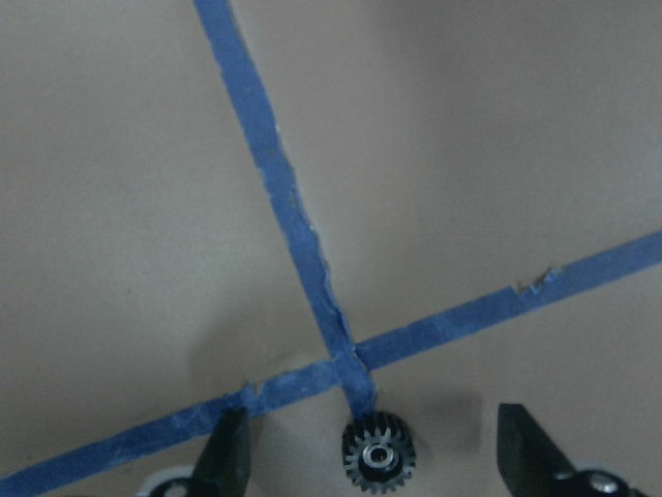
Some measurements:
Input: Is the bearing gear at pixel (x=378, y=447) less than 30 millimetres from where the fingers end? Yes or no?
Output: Yes.
